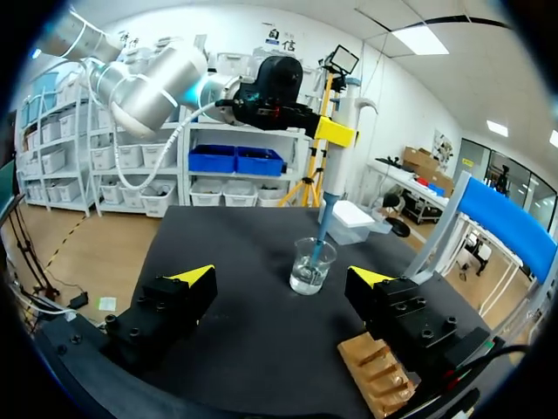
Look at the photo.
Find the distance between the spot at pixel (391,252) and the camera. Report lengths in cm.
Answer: Looks like 42.6cm.
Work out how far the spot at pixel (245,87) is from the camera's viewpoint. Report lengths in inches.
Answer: 8.7in from the camera.
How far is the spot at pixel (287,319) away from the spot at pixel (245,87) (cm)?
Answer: Looks like 34.4cm.
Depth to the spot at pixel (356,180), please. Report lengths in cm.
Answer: The camera is 266.6cm from the spot at pixel (356,180).
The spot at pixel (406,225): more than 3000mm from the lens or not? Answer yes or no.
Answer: no
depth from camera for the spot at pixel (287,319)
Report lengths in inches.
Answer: It's roughly 9.3in from the lens.
